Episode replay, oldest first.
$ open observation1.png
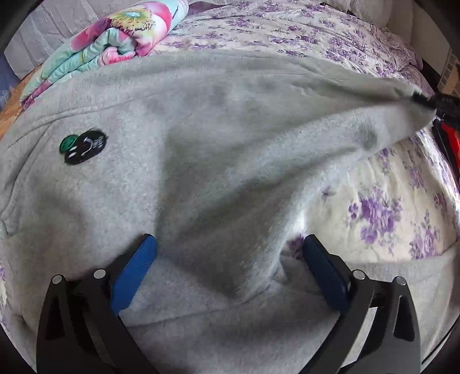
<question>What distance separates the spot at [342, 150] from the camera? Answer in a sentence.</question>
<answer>The distance between the lens and the spot at [342, 150] is 11.6cm.</answer>
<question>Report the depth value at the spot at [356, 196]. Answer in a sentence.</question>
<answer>Looking through the camera, the spot at [356, 196] is about 11.0cm away.</answer>
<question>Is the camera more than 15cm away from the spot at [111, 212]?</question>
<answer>No.</answer>
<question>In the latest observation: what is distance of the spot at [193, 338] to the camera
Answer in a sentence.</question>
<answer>Seen from the camera, the spot at [193, 338] lies at a depth of 6.8cm.</answer>
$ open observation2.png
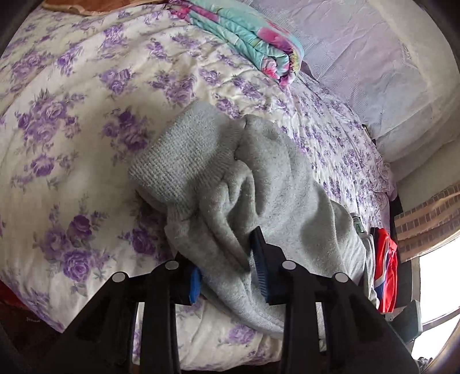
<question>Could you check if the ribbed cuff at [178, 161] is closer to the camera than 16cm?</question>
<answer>Yes.</answer>
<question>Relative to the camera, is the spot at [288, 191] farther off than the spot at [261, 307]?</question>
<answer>Yes.</answer>
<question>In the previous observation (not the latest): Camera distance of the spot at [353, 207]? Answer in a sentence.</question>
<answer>In camera coordinates, the spot at [353, 207] has a depth of 10.6cm.</answer>
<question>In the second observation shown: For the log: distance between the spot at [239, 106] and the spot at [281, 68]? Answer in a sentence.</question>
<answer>Between the spot at [239, 106] and the spot at [281, 68], the distance is 25.2cm.</answer>
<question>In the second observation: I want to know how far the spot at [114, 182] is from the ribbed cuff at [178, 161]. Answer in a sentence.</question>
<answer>In the real scene, the spot at [114, 182] and the ribbed cuff at [178, 161] are separated by 6.2cm, point to point.</answer>
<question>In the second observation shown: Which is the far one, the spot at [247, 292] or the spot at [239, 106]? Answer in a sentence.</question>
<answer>Of the two, the spot at [247, 292] and the spot at [239, 106], the farther is the spot at [239, 106].</answer>
